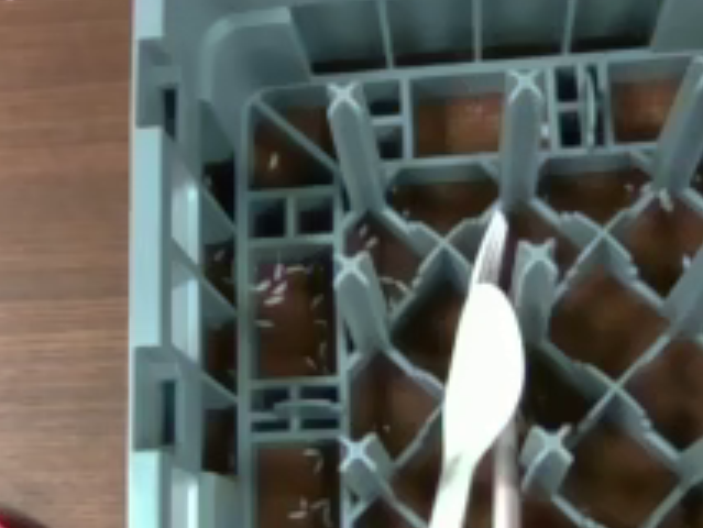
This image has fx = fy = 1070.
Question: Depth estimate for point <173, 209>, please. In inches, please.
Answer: Approx. 12.7 in.

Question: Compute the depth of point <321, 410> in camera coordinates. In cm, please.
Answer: Approx. 36.6 cm.

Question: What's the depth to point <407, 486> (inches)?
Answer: Approx. 14.1 in.

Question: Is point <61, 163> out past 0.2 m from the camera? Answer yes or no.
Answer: Yes.

